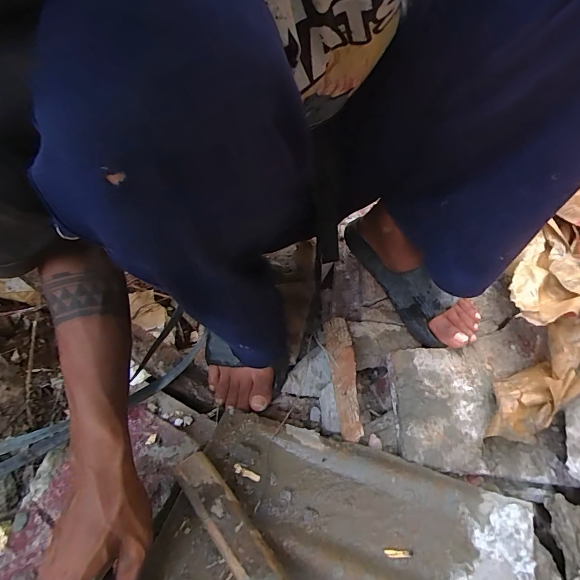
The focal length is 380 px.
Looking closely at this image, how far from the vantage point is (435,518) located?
1.199 ft

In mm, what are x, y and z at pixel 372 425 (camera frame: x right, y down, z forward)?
(105, 172, 479)

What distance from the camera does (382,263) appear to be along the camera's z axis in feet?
1.846

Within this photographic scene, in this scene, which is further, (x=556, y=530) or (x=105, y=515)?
(x=556, y=530)

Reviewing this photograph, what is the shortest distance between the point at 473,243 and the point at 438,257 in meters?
0.052

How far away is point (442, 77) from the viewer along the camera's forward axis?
282 millimetres

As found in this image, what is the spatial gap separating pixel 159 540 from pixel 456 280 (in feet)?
1.389

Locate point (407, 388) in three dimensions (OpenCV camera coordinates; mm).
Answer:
(147, 124, 474)

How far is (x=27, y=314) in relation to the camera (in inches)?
21.06

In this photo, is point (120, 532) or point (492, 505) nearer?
point (120, 532)

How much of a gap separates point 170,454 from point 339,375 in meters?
0.229

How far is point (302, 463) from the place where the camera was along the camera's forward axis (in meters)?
0.425

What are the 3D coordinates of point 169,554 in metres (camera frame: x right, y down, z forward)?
(-0.119, 0.263, 0.374)

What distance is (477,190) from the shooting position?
1.190 ft

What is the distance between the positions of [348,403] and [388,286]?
0.189 m

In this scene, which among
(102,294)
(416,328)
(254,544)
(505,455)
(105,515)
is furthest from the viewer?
(416,328)

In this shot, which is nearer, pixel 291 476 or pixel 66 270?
pixel 66 270

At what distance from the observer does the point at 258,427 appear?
0.456 meters

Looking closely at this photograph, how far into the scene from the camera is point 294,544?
369 mm

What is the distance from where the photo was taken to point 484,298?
60.9 centimetres

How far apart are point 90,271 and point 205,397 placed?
0.238 meters

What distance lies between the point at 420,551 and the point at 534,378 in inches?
9.60

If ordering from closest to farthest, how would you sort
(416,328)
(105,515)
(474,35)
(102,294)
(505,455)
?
1. (474,35)
2. (105,515)
3. (102,294)
4. (505,455)
5. (416,328)
